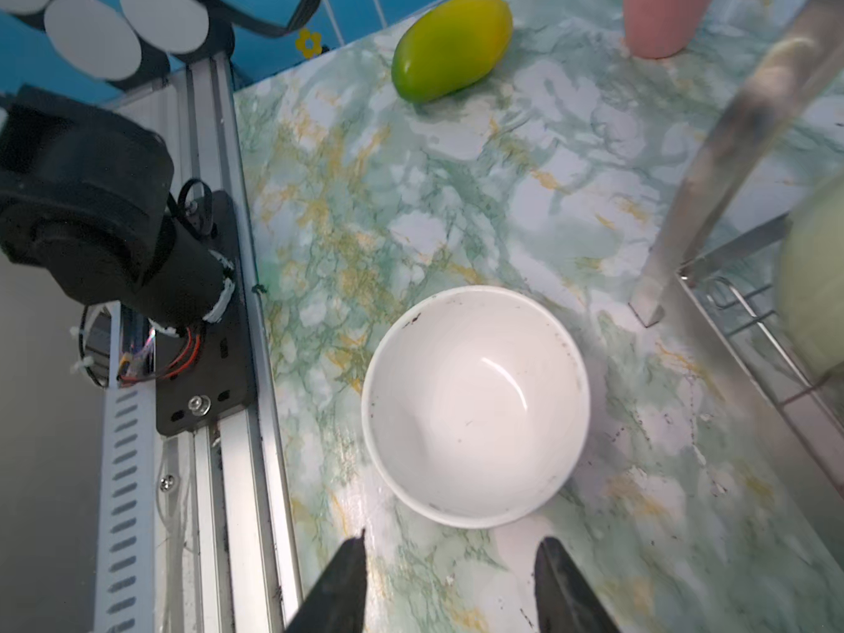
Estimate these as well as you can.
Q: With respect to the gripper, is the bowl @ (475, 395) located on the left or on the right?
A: right
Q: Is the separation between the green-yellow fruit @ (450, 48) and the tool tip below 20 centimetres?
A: no
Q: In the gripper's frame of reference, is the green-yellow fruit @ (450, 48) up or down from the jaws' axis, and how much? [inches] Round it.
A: up 5 inches
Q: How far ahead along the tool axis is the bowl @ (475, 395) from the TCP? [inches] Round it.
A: 6 inches
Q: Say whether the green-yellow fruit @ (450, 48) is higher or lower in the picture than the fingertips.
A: higher
